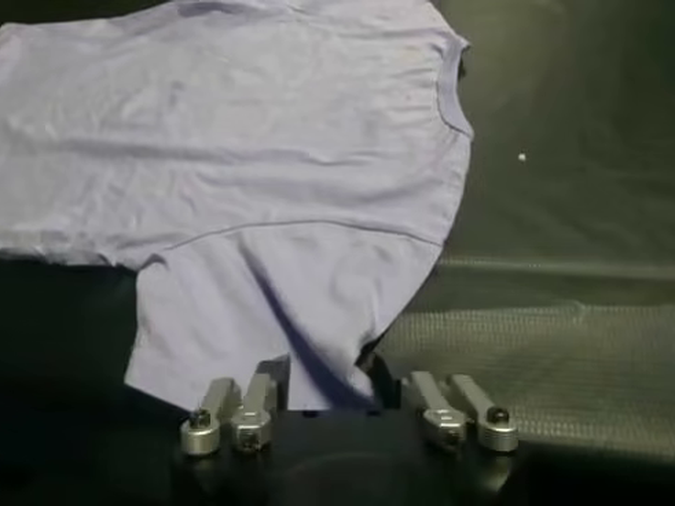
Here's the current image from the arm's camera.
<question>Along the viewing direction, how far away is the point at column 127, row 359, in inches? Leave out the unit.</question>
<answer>10.4</answer>
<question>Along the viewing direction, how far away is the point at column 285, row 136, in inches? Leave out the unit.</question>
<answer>14.8</answer>
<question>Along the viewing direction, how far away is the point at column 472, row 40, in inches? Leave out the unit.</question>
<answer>18.8</answer>
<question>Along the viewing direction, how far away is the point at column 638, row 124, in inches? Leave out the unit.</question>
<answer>14.7</answer>
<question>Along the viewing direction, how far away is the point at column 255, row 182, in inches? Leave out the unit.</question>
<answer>13.4</answer>
